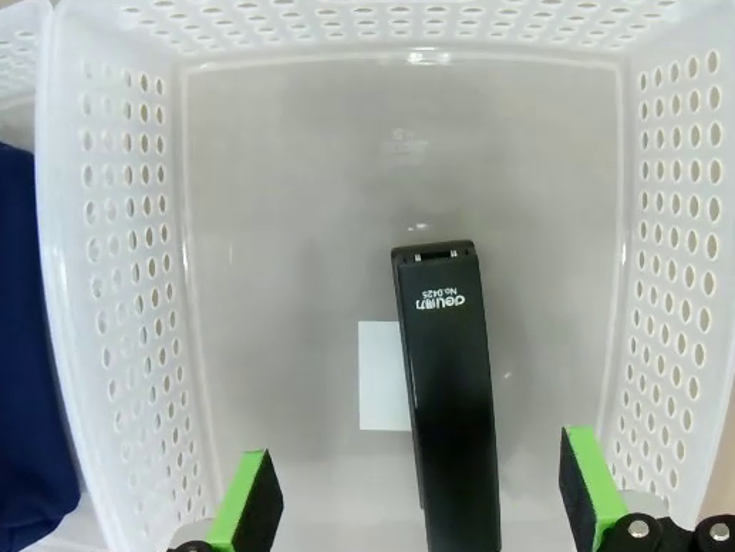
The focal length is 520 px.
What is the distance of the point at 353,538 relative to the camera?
0.756ft

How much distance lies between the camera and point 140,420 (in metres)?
0.177

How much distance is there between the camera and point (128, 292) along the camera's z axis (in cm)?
17.4

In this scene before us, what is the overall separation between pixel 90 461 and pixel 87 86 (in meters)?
0.126

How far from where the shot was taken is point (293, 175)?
0.203 metres

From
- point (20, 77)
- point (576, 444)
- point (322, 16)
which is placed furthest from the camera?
point (20, 77)

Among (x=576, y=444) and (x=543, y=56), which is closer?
(x=576, y=444)

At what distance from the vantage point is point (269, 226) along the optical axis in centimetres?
20.7

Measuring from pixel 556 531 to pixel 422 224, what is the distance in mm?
164

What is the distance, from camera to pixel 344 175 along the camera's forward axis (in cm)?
20.2

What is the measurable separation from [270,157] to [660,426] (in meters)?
0.186

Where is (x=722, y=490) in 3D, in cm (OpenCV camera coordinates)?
(19.5, 11.4, 21.7)

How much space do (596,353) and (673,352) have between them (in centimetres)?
4.7

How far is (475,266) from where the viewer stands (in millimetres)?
168

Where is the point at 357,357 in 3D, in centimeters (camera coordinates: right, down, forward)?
(-0.4, 3.4, 21.5)

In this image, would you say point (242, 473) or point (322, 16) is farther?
point (322, 16)

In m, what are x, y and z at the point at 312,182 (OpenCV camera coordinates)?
(-0.022, -0.037, 0.203)

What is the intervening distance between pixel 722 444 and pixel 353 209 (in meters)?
0.221

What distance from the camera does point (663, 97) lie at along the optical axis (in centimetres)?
16.2

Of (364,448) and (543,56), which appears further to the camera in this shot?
(364,448)

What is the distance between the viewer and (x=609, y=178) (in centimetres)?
19.5

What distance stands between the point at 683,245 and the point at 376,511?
177mm

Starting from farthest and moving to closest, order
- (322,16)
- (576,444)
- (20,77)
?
(20,77) > (322,16) > (576,444)
